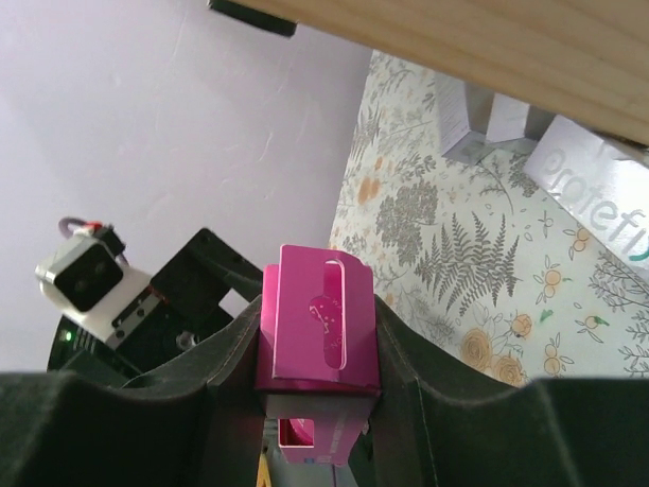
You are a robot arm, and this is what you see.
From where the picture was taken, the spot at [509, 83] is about 20.8 cm away.
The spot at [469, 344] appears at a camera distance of 36.6 cm.
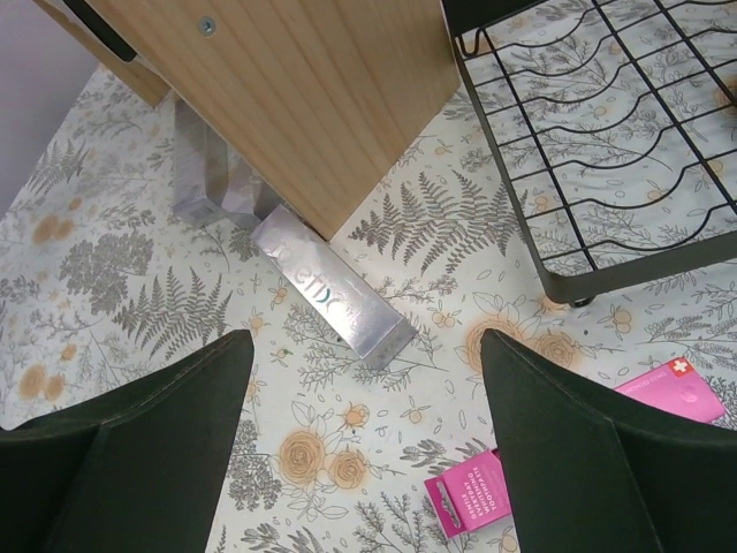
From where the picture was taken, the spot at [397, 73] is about 36.6 cm away.
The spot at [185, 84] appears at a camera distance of 25.7 cm.
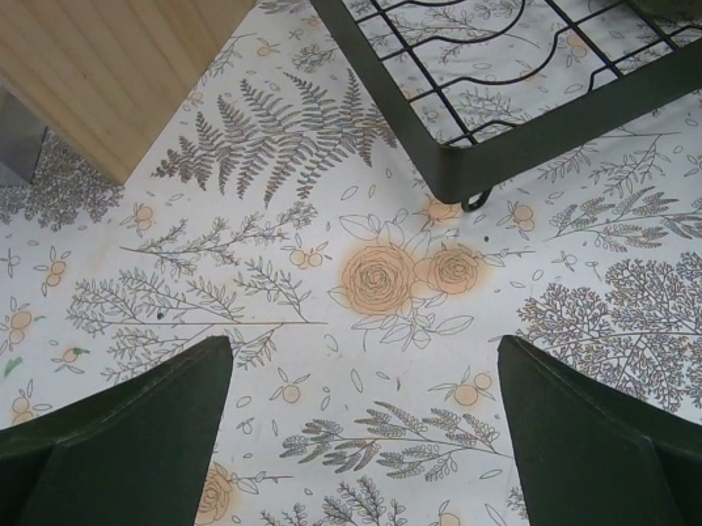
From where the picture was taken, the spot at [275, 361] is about 27.4 cm away.
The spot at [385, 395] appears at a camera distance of 25.8 cm.
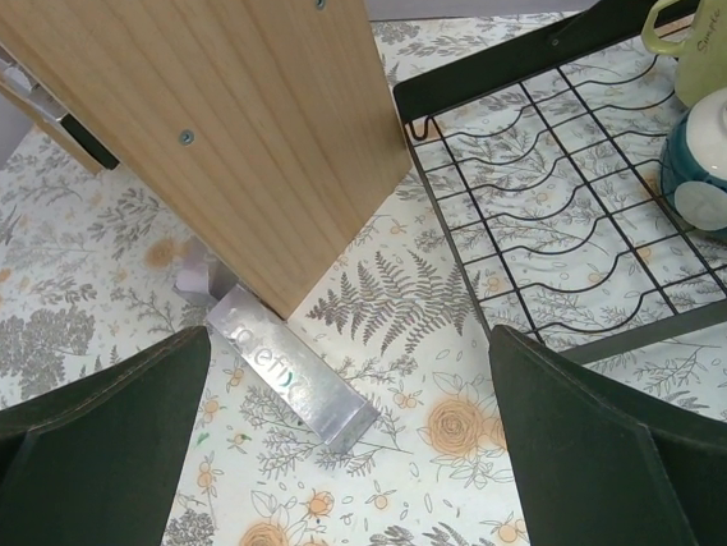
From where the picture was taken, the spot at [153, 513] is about 10.7 cm away.
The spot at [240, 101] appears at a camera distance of 31.5 cm.
